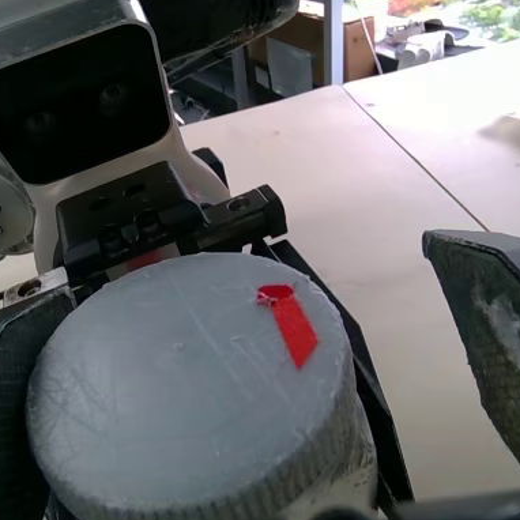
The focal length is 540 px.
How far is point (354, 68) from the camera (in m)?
1.295
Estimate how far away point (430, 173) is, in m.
0.468
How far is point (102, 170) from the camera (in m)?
0.133
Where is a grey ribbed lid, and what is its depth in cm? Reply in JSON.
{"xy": [196, 406], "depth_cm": 7.6}
